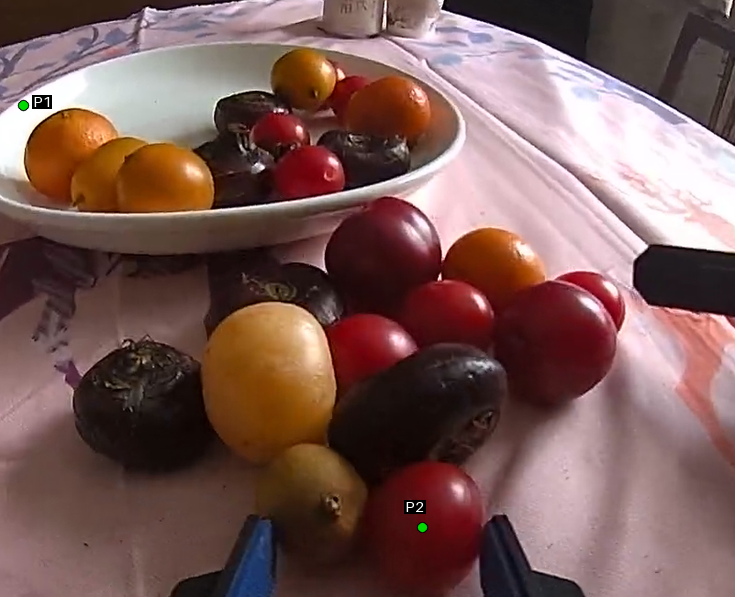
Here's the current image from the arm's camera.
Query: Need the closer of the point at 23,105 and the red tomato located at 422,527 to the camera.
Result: The closer one is the red tomato located at 422,527.
